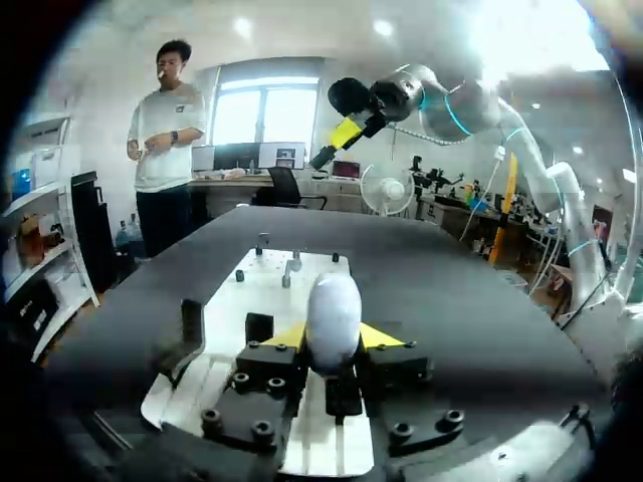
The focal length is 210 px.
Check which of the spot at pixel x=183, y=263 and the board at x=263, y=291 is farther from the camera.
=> the spot at pixel x=183, y=263
